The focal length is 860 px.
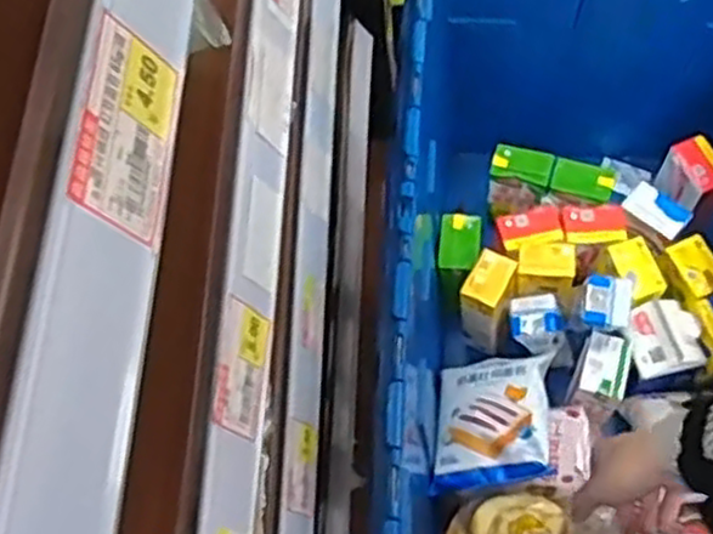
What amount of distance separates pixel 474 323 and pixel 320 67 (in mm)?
303

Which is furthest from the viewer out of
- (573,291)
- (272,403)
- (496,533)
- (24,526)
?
(573,291)

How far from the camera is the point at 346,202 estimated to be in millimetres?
1069

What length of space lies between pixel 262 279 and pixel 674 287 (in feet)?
1.780

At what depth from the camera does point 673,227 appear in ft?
2.891

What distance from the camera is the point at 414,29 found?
2.563 feet

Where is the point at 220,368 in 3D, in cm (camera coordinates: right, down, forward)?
(-6.8, 5.1, 43.2)

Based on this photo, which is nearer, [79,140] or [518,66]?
[79,140]

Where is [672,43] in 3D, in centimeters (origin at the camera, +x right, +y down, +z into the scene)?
(33.1, -23.5, 89.4)

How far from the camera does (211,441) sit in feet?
1.367

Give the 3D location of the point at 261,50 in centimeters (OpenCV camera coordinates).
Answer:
(-5.8, -13.3, 52.9)

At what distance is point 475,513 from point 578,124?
0.478 m

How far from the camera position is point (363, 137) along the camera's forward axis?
1155mm

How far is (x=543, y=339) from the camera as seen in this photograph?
2.816ft

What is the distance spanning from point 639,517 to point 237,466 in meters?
0.437

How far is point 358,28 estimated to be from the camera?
1.170m

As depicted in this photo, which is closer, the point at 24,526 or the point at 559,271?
the point at 24,526

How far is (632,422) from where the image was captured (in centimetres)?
88.0

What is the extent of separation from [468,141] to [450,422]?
1.164 feet

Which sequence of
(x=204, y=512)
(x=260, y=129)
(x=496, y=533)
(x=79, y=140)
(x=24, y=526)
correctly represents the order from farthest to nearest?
(x=496, y=533)
(x=260, y=129)
(x=204, y=512)
(x=79, y=140)
(x=24, y=526)

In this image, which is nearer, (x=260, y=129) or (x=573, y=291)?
(x=260, y=129)

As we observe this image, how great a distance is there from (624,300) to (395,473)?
1.071 ft

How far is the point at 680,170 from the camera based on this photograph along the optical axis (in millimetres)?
924
